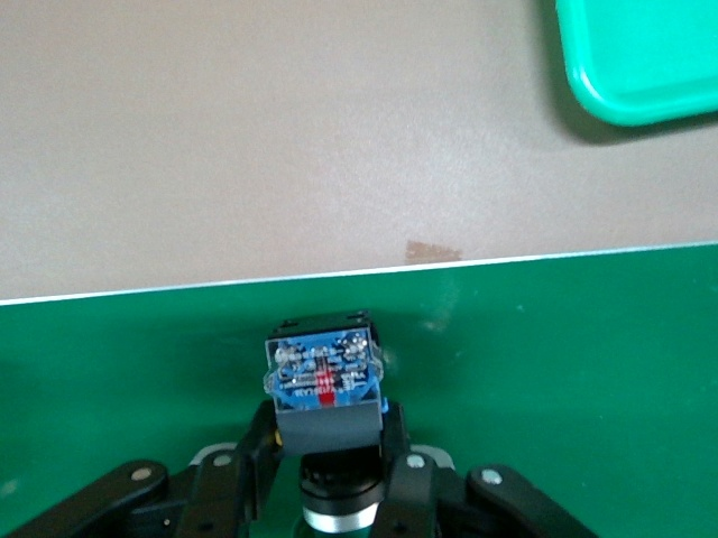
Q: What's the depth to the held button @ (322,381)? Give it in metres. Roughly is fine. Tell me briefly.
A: 0.14 metres from the camera.
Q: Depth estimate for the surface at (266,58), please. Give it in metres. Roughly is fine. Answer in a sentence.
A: That's 0.23 metres.
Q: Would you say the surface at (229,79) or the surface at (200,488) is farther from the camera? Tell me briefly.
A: Probably the surface at (229,79).
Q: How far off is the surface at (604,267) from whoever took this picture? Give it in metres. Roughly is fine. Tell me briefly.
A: 0.16 metres from the camera.
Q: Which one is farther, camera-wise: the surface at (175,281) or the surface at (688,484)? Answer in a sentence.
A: The farther one is the surface at (175,281).
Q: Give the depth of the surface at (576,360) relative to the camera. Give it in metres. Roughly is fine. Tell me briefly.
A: 0.16 metres.
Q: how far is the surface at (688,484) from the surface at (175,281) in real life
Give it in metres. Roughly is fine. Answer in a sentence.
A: It's about 0.25 metres.
